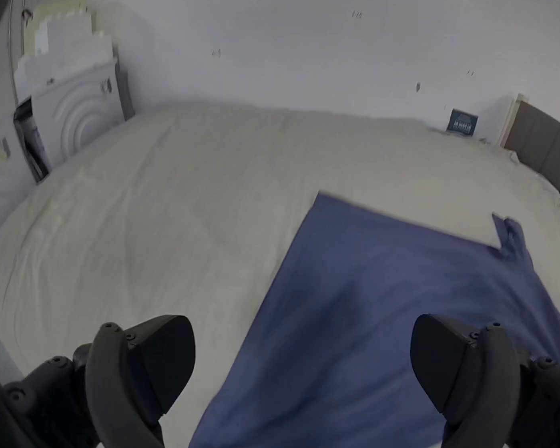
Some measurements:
| additional distance pixel <165, 67> beyond pixel <201, 331> | 26.2 inches |
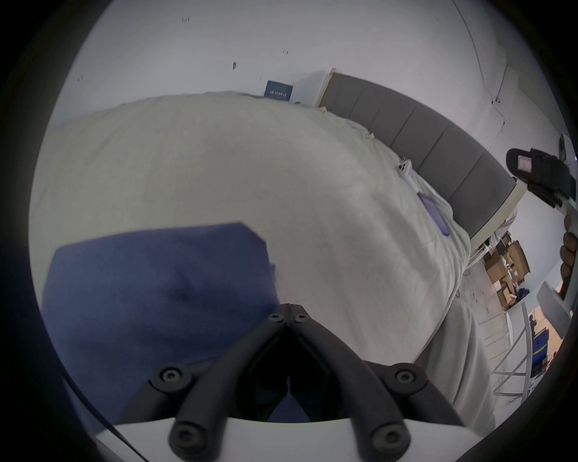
| additional distance pixel <157, 176> beyond pixel <335, 317> | 1.0 inches |
